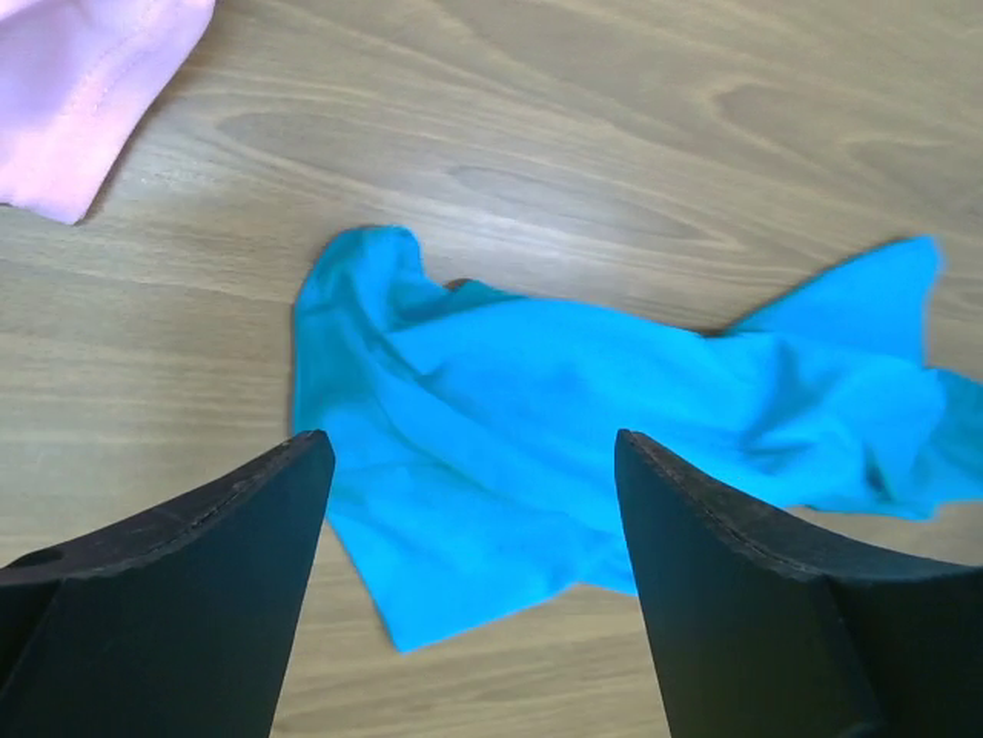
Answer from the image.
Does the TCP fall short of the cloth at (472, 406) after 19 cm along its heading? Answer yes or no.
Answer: no
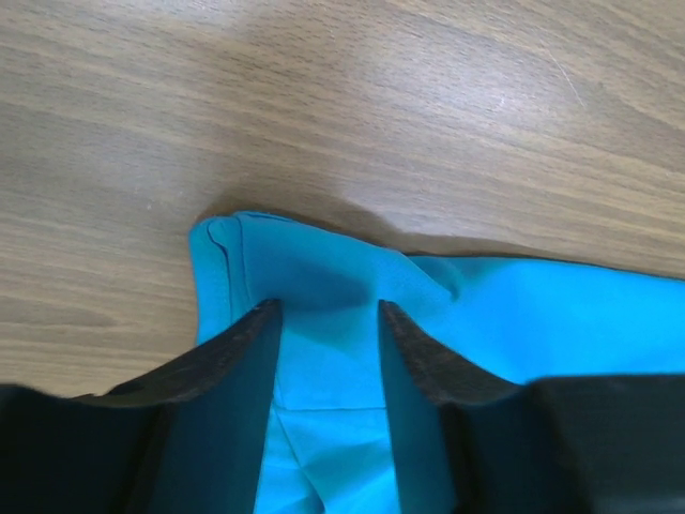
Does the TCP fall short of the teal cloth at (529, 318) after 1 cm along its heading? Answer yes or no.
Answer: yes
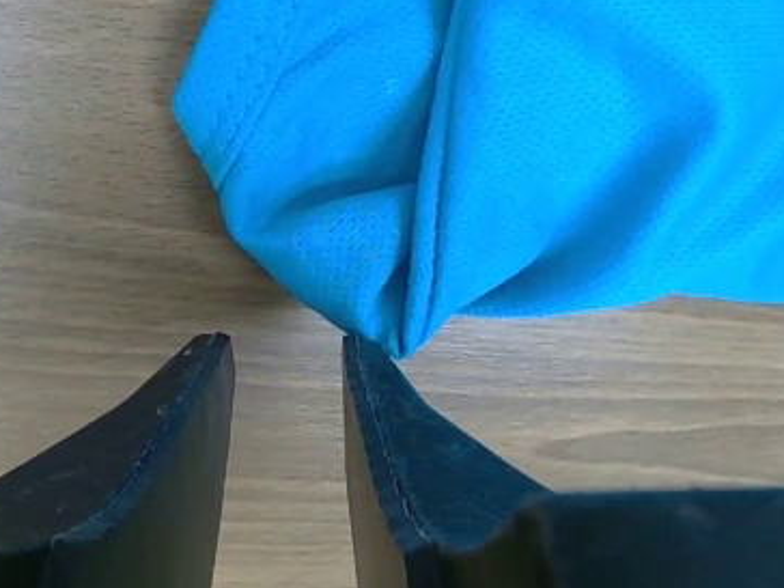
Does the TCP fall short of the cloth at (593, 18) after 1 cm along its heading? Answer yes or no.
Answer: yes
